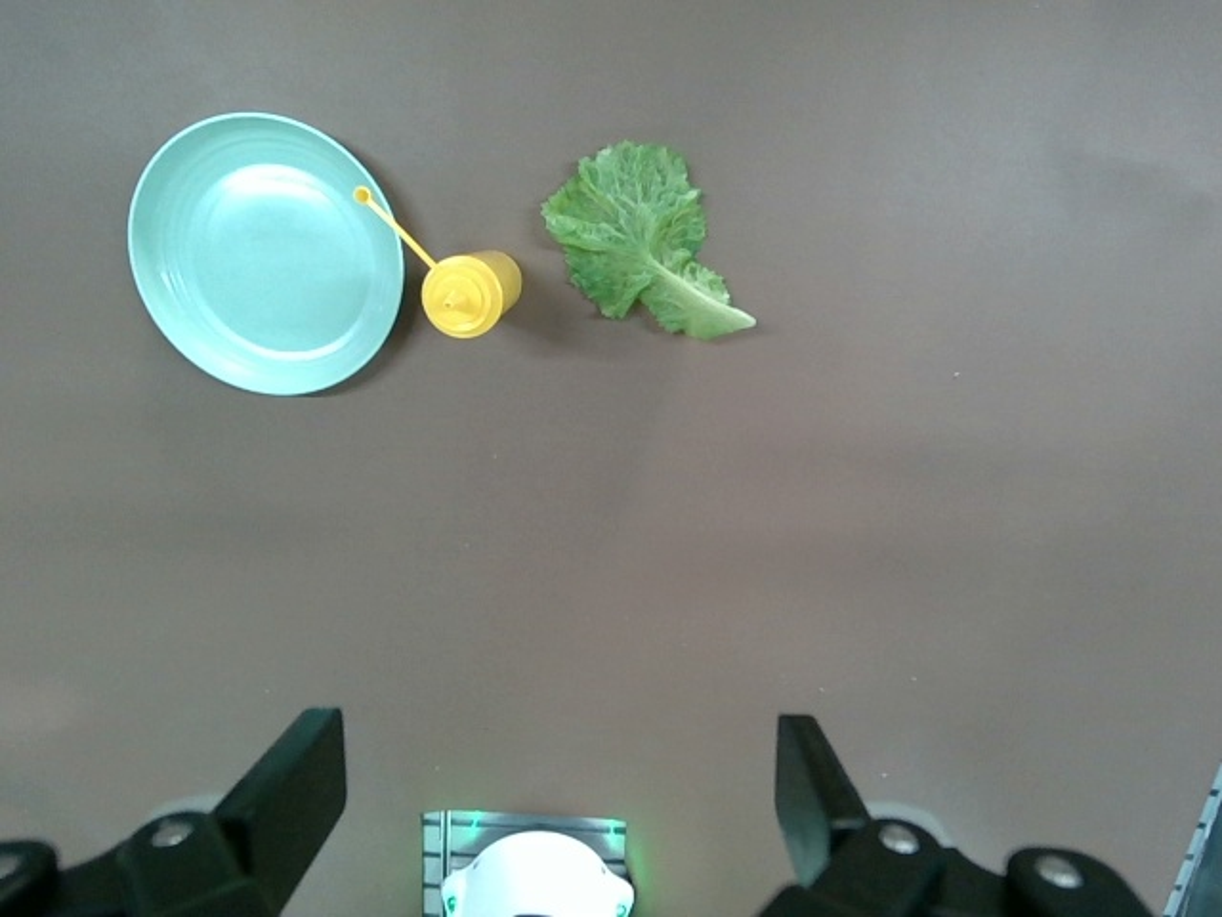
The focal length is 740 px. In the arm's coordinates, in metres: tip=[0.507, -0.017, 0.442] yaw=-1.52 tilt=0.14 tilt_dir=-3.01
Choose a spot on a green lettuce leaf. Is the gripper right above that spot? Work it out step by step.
Green lettuce leaf: pixel (625, 220)
Where the gripper would land: (589, 393)
Error right in the picture: about 0.029 m
Error up in the picture: about 0.132 m
Picture right, in the arm's axes = (cos(yaw), sin(yaw)) = (cos(-1.52), sin(-1.52)) = (0.051, -0.999)
Picture up, in the arm's axes = (-sin(yaw), cos(yaw)) = (0.999, 0.051)
Move = error right * picture right + error up * picture up = 0.029 * (0.051, -0.999) + 0.132 * (0.999, 0.051) = (0.133, -0.022) m
Target = tip + move = (0.507, -0.017) + (0.133, -0.022) = (0.640, -0.039) m
Distance to move = sqrt(0.133^2 + (-0.022)^2) = 0.135 m
Lined up (within 0.02 m)? 0.135 >= 0.02, so no
